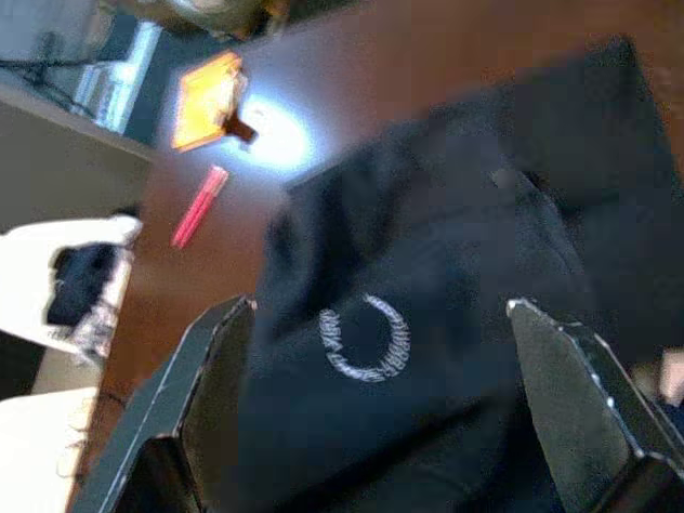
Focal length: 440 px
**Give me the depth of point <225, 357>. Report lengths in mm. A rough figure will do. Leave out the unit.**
89

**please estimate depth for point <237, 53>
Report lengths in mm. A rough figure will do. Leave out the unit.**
660

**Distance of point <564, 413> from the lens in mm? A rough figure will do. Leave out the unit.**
84

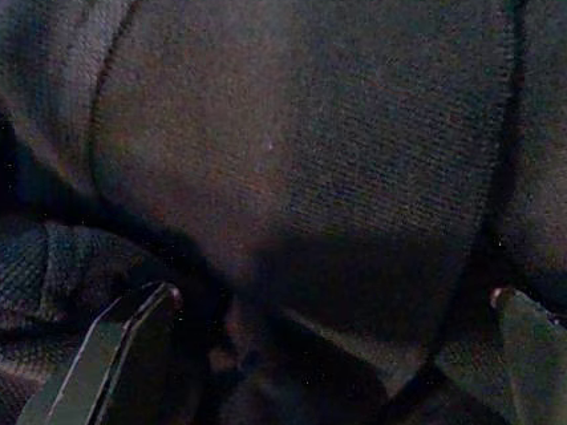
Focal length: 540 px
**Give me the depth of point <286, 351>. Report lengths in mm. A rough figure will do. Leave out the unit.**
110

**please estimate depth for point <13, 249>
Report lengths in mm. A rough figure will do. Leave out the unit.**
91

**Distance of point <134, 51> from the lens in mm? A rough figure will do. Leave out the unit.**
90

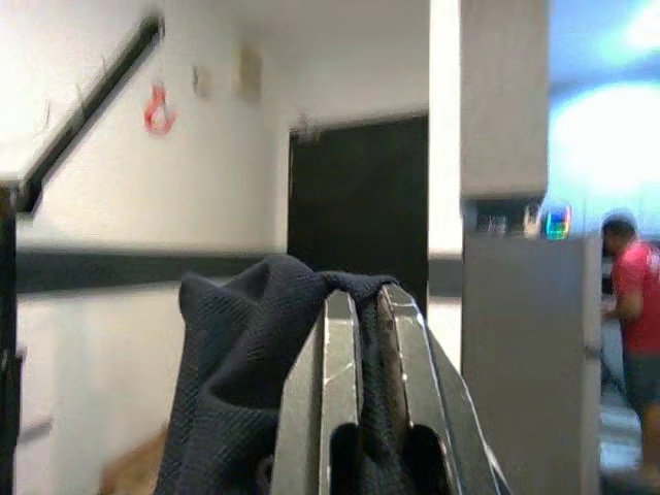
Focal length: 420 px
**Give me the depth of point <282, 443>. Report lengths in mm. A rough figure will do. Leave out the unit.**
66

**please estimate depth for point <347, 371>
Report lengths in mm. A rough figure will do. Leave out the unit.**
75

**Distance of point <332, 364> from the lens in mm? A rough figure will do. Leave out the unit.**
77

